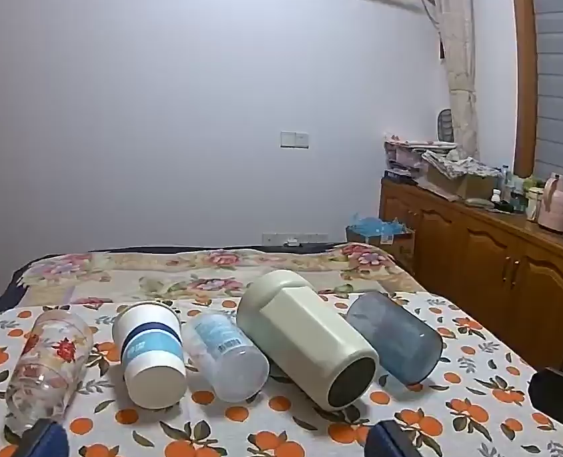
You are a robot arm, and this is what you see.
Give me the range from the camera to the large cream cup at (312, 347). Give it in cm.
Approx. 33.7 centimetres.
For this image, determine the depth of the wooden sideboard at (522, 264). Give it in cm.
Approx. 148.0 centimetres.
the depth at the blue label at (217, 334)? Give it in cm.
Approx. 35.6 centimetres.
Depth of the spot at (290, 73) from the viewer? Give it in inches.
Approx. 90.8 inches.
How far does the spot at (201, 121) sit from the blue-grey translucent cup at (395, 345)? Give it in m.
Approx. 2.054 metres.
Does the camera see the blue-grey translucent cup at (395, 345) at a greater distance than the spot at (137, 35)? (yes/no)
No.
